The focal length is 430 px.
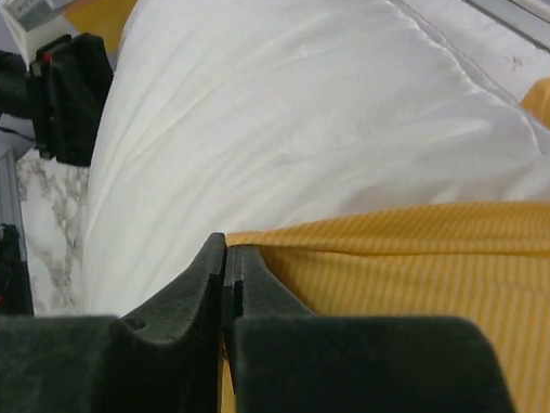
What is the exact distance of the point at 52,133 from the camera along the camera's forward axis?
0.365 meters

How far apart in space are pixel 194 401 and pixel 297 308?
30mm

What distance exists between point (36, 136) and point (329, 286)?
0.345 m

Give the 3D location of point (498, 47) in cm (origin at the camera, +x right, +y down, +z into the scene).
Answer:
(23.1, -16.5, 44.6)

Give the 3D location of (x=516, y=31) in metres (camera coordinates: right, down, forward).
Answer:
(0.251, -0.182, 0.447)

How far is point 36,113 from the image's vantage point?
0.352 meters

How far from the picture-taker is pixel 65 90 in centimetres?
34.1

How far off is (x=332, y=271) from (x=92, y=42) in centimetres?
34.2

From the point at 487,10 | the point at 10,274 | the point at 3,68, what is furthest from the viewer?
the point at 10,274

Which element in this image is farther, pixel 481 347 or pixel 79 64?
pixel 79 64

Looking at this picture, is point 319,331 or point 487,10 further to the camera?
point 487,10

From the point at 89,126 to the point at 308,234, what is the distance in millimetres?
307

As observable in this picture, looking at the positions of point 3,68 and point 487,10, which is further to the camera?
point 487,10

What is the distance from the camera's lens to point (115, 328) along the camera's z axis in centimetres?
3.3

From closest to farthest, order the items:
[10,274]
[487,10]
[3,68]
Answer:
[3,68]
[487,10]
[10,274]

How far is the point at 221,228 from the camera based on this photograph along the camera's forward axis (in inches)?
5.94

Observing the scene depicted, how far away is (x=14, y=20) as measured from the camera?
30.8 centimetres

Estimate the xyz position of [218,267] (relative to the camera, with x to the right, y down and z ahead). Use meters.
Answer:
(-0.015, 0.015, 0.109)

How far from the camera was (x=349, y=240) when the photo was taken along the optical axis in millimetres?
126

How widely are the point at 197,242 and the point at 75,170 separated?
0.629m

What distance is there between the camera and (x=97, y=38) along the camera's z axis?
0.373m

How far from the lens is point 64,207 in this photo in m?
0.674

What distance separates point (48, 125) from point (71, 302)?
1.047 ft
